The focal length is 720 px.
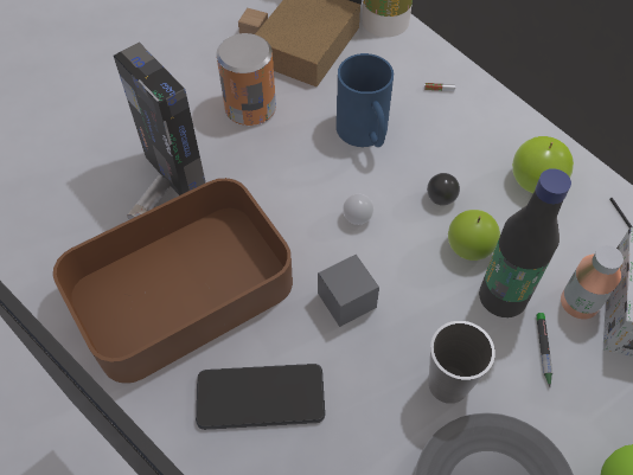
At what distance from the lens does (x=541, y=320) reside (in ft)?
2.798

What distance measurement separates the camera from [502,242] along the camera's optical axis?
77.4 centimetres

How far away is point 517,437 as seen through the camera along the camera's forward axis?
772 millimetres

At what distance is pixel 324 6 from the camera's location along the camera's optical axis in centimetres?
110.3

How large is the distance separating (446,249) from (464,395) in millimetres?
208

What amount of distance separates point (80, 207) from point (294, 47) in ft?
1.242

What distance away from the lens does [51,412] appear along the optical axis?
805mm

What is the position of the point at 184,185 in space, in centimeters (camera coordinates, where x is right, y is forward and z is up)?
(-17.0, 93.5, 6.7)

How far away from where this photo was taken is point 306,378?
81.6cm

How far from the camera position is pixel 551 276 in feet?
2.944

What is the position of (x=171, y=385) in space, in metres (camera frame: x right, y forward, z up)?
(-0.165, 0.821, -0.169)

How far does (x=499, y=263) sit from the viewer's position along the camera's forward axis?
2.603 ft

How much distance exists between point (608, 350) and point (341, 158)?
1.391ft

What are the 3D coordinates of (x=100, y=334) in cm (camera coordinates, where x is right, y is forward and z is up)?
(-25.5, 85.3, -11.5)

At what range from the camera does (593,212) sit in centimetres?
95.0

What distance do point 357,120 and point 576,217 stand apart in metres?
0.317
